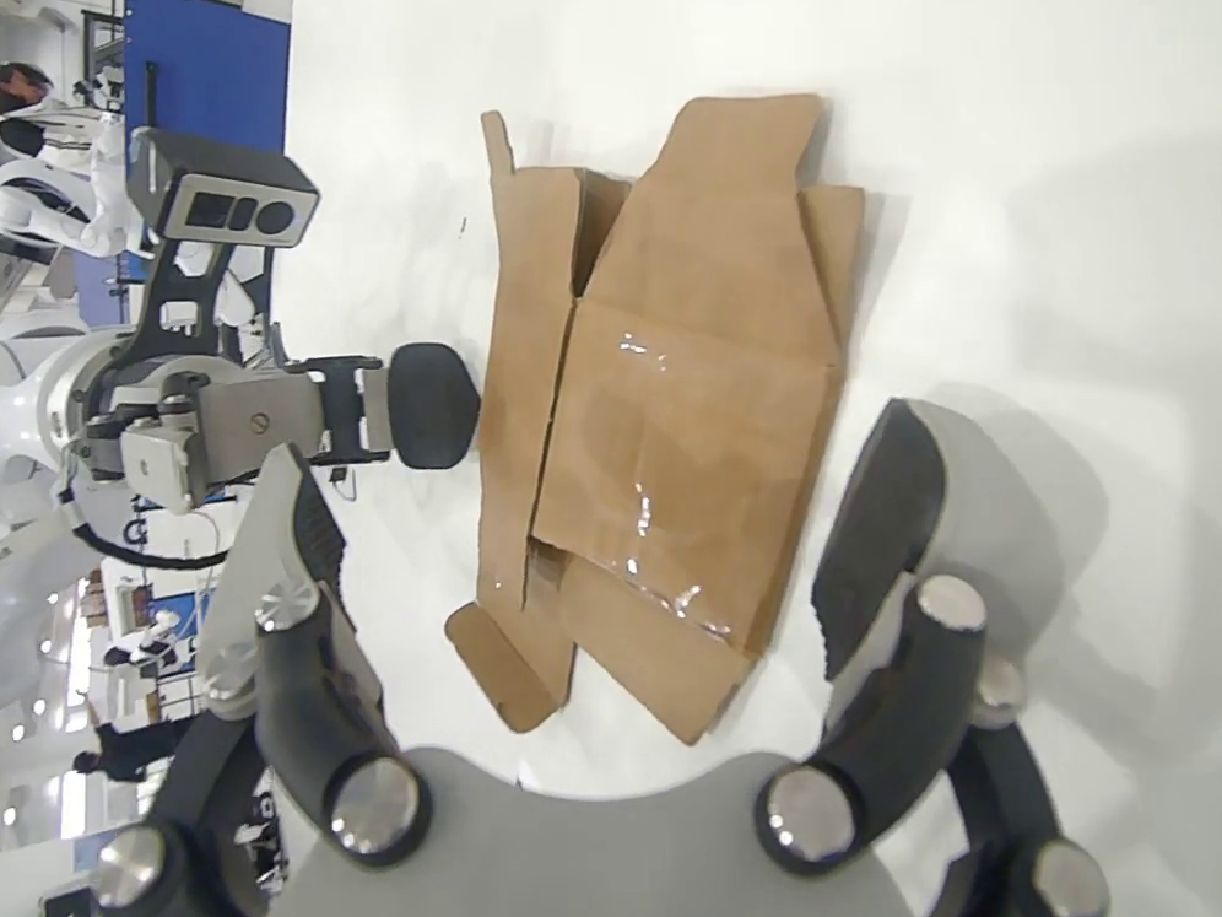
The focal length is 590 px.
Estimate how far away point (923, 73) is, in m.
0.116
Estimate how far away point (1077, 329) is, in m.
0.098
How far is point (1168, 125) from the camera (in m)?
0.087
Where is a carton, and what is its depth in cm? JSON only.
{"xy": [674, 318], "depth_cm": 14.6}
